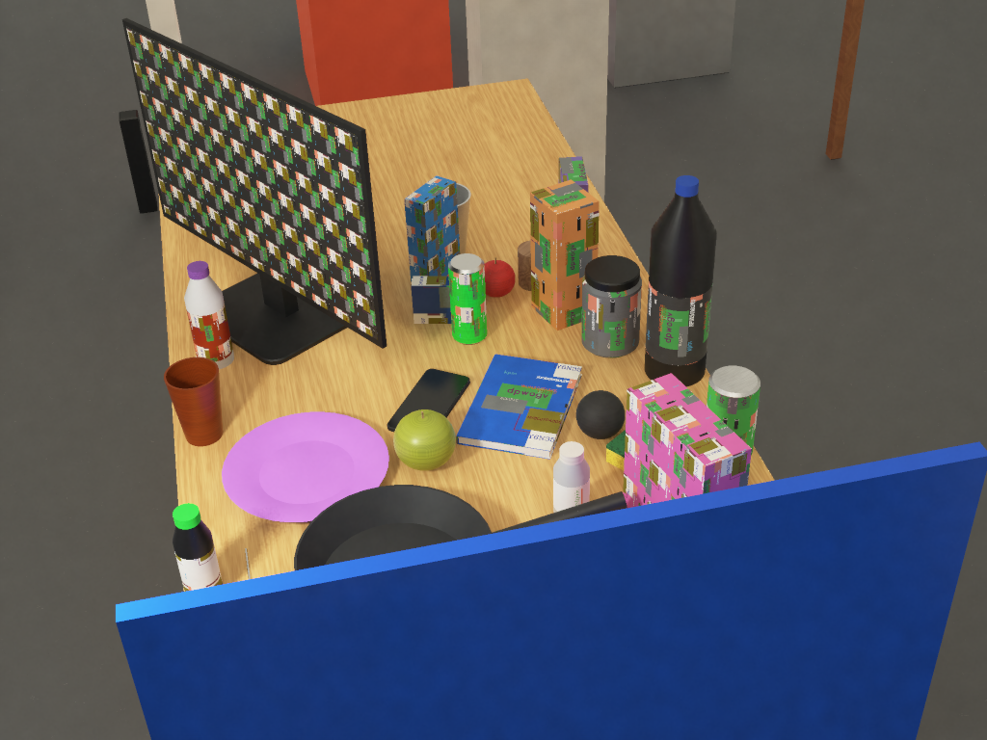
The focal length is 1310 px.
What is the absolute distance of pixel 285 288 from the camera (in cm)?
196.0

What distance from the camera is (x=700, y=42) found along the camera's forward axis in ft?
13.203

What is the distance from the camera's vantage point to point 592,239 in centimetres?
192.4

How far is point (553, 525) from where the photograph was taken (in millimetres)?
1139

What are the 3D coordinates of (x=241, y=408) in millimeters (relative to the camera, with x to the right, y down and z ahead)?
(-359, 54, 1861)

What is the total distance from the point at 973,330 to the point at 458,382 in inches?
62.64

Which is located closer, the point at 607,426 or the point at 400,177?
the point at 607,426

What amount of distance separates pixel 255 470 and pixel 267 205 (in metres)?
0.398

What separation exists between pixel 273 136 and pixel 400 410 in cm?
41.7

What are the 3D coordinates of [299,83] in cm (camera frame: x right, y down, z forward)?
(-61.8, -91.2, 414.9)

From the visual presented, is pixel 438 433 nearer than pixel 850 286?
Yes

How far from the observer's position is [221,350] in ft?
6.299

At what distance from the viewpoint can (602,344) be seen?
1.910m

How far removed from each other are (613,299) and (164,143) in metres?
0.747

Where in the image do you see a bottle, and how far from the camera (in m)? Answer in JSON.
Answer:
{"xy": [680, 287], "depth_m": 1.765}

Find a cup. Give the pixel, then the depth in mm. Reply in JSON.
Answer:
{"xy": [197, 399], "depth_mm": 1737}

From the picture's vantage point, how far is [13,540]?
252.9 cm

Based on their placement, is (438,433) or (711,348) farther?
(711,348)

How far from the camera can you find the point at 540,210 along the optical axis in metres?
1.906
